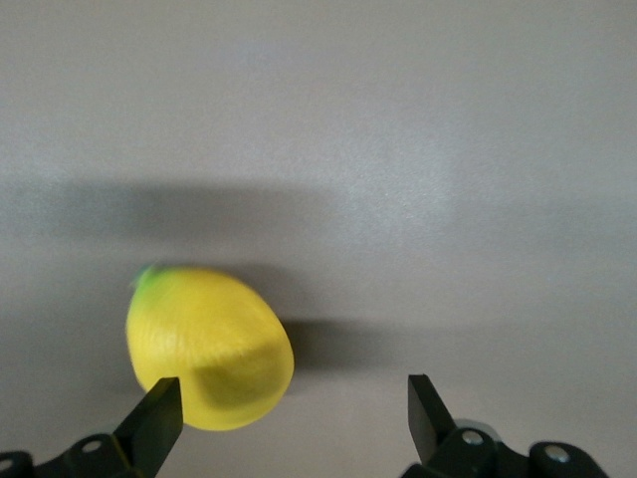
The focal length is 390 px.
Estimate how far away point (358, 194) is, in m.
0.208
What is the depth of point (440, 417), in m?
0.117
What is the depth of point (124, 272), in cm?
20.3
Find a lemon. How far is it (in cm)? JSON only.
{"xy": [209, 349], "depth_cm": 15.9}
